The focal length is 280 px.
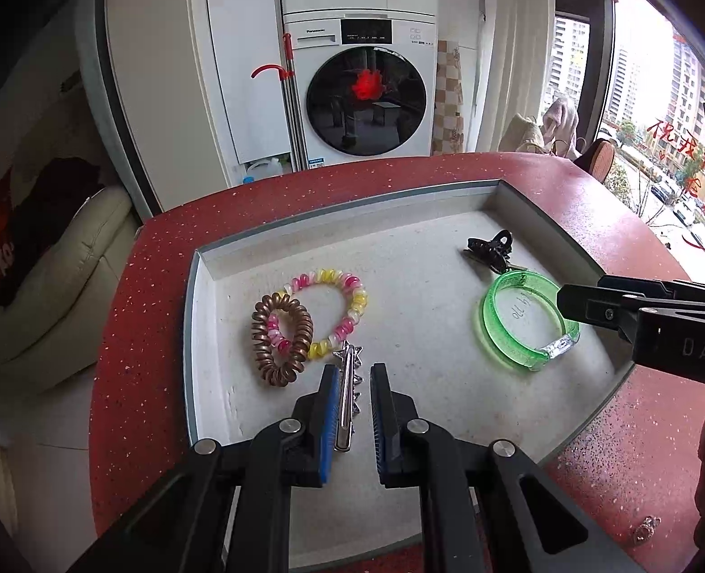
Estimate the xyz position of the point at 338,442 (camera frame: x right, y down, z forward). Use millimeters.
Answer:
(-7, 76, 121)

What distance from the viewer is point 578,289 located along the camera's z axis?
4.33 inches

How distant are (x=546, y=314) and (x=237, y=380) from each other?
0.711 feet

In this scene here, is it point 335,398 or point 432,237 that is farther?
point 432,237

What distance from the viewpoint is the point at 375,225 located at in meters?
0.229

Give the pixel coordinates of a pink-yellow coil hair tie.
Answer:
(335, 308)

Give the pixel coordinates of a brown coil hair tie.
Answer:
(281, 339)

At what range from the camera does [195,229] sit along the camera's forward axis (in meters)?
0.273

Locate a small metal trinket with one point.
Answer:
(645,529)

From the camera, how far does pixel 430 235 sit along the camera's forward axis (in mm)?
229

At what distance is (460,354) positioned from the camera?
0.155 metres

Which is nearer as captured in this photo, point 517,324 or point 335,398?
point 335,398

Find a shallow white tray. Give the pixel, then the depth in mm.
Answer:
(205, 281), 188 mm

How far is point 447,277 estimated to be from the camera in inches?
7.72

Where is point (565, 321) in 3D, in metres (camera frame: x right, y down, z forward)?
(0.156, 0.023, 0.159)

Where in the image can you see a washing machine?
[367, 82]

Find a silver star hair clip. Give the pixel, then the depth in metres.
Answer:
(347, 389), 0.138 metres

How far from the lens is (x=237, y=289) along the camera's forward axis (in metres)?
0.202

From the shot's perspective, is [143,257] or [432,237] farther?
[143,257]

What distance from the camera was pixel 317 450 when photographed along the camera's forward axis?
2.58 inches

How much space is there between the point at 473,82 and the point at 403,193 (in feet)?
4.600

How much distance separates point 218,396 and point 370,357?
0.310 ft
